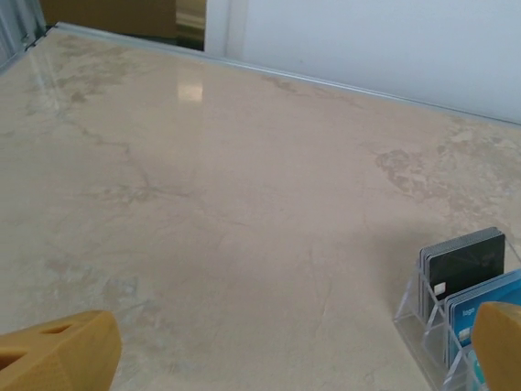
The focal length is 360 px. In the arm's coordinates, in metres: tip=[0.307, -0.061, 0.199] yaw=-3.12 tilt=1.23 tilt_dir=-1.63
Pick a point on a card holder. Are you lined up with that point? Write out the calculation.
Card holder: at (422, 333)
Where the gripper would land if lowered vertically: below the image
Offset right in the image ≈ 0.153 m
Offset up in the image ≈ 0.082 m
Image right, in the arm's axes = (cos(yaw), sin(yaw)) = (cos(-3.12), sin(-3.12)) = (-1.000, -0.022)
Image up, in the arm's axes = (-sin(yaw), cos(yaw)) = (0.022, -1.000)
Move = offset right × image right + offset up × image up = 0.153 × (-1.000, -0.022) + 0.082 × (0.022, -1.000) = (-0.151, -0.085) m
Goal = tip + move = (0.307, -0.061) + (-0.151, -0.085) = (0.156, -0.146) m
Distance to move = √((-0.151)² + (-0.085)²) = 0.173 m
Lined up (within 0.02 m)? 0.173 ≥ 0.02, so no
